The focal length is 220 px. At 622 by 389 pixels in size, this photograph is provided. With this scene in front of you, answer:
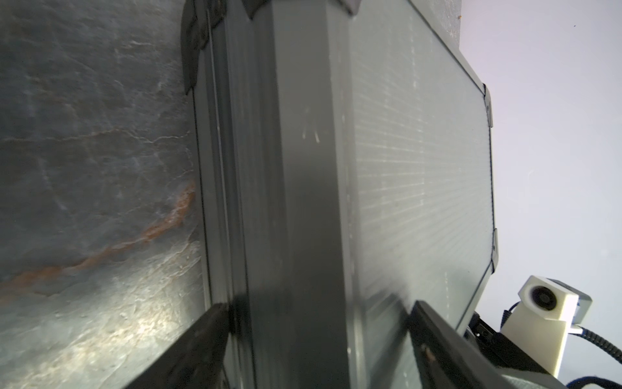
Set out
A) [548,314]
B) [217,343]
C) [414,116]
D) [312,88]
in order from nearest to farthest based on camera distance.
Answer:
[312,88]
[217,343]
[414,116]
[548,314]

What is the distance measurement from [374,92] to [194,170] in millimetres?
106

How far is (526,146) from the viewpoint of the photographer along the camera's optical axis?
49.2cm

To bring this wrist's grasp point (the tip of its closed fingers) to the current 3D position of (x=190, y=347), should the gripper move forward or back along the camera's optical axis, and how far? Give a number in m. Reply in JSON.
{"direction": "back", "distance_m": 0.025}

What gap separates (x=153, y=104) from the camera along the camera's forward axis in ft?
0.385

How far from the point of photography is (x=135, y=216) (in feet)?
0.378

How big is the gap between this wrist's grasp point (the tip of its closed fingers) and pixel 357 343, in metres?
0.031

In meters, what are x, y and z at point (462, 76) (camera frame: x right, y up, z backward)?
(0.131, 0.095, -0.192)

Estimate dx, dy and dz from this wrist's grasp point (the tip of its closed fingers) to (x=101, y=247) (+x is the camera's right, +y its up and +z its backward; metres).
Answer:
(-0.104, 0.025, -0.012)

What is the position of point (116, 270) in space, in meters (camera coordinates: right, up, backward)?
(-0.101, -0.038, -0.111)

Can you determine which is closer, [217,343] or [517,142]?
[217,343]

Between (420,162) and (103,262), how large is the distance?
0.164m

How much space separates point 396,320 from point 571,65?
0.674 metres

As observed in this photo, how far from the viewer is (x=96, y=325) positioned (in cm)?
10.7

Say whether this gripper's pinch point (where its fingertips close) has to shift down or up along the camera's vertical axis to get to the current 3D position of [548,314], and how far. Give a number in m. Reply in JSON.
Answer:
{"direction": "down", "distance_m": 0.056}

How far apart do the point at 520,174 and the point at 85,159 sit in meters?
0.708

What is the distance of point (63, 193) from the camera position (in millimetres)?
97

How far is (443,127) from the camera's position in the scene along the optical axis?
0.473 feet

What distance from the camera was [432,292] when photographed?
11.9 cm

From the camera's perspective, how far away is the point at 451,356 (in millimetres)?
68

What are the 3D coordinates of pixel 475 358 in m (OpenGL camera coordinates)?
(0.048, -0.046, -0.065)

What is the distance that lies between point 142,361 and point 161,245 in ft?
0.198

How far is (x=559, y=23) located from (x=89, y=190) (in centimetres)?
78.2

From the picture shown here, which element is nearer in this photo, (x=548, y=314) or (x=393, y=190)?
(x=393, y=190)

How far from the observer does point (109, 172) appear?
107mm

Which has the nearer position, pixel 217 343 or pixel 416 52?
pixel 217 343

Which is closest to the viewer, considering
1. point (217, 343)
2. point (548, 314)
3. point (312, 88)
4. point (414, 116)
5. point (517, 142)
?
point (312, 88)
